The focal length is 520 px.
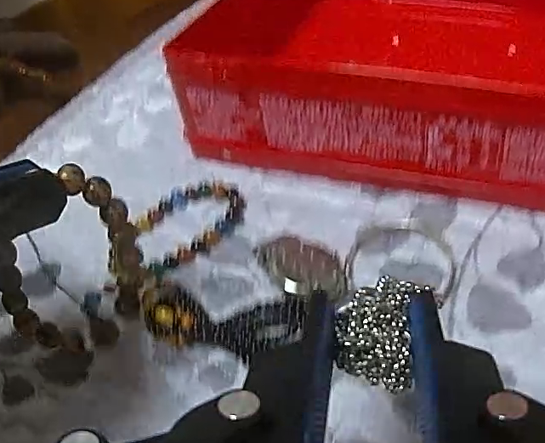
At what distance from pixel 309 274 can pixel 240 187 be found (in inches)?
3.17

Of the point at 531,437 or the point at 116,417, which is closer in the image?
the point at 531,437

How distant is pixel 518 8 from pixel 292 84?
0.247 m

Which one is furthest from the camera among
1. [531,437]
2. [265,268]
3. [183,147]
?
[183,147]

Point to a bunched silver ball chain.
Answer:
[377,336]

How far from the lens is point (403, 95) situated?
21.1 cm

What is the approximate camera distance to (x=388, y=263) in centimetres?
22.6

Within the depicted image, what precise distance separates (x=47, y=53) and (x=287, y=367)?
1700mm

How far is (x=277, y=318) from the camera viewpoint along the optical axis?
20.9cm

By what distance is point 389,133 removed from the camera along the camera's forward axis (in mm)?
229

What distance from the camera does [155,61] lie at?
1.281 ft

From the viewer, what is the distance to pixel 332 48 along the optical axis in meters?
0.363

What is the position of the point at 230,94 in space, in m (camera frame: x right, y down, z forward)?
(-0.021, -0.061, 0.251)

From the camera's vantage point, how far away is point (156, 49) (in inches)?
15.96

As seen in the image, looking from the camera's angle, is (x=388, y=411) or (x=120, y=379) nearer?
(x=388, y=411)

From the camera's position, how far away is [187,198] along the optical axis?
0.899 feet

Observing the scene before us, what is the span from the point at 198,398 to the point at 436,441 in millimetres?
142

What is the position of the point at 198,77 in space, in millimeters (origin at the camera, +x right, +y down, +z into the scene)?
(-38, -70, 252)
